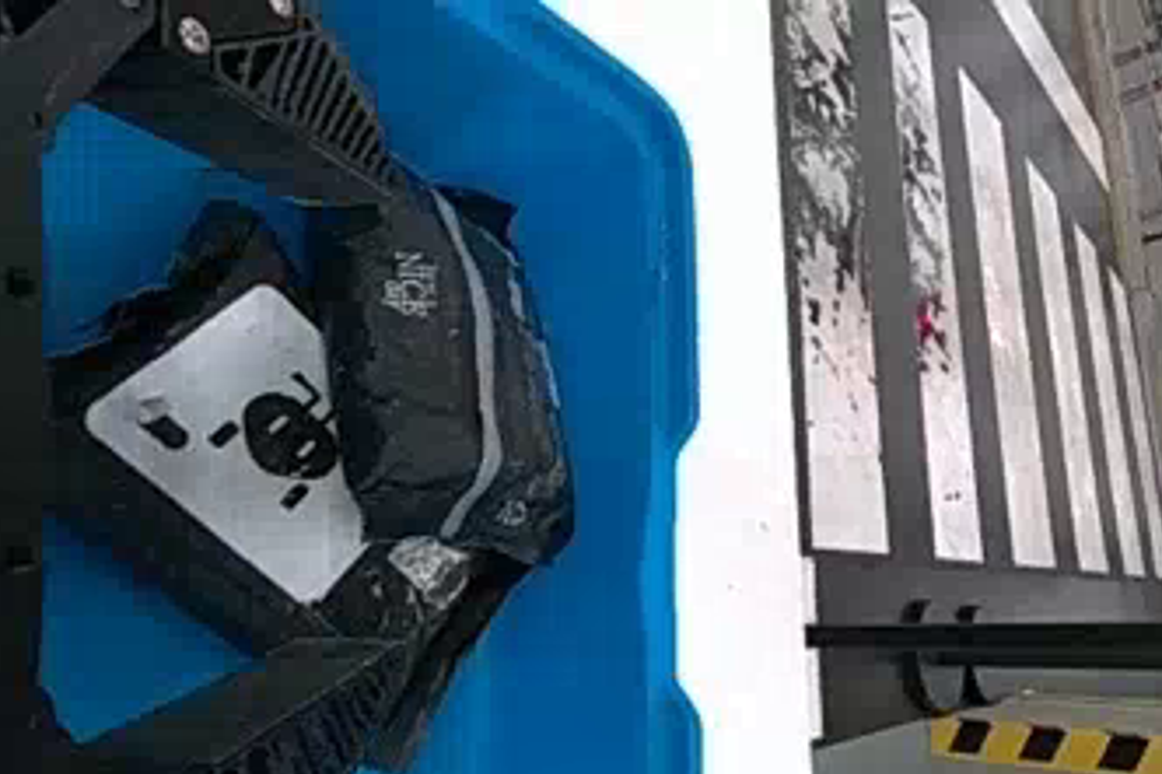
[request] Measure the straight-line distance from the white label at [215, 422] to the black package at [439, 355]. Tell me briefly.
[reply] Looks like 6 cm.
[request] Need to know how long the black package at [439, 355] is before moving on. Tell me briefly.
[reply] It measures roughly 11 cm.
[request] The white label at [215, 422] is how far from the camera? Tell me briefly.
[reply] Close to 18 cm.
